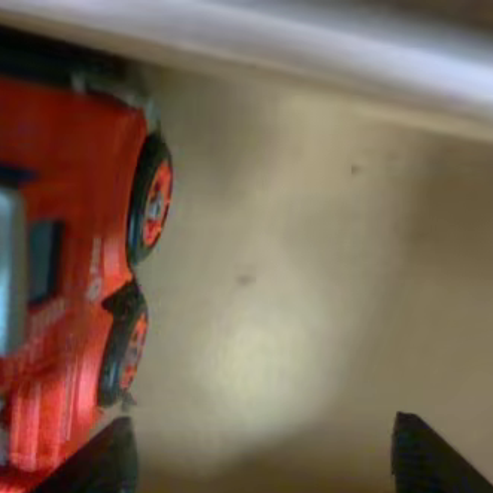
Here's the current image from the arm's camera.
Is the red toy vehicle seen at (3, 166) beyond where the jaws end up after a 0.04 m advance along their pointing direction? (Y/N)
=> N
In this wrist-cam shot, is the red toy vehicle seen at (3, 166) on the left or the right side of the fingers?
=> left
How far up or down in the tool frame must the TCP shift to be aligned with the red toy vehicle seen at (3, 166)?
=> 0.051 m up
